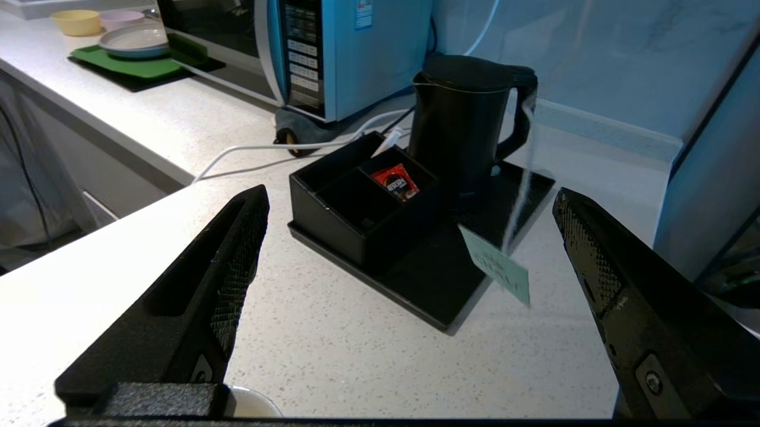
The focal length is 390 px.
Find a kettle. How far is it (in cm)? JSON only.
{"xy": [463, 83], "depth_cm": 45.1}
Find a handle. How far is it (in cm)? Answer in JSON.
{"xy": [526, 80], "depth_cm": 49.3}
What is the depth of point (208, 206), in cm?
55.3
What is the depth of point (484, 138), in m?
0.49
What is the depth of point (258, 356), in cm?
37.9
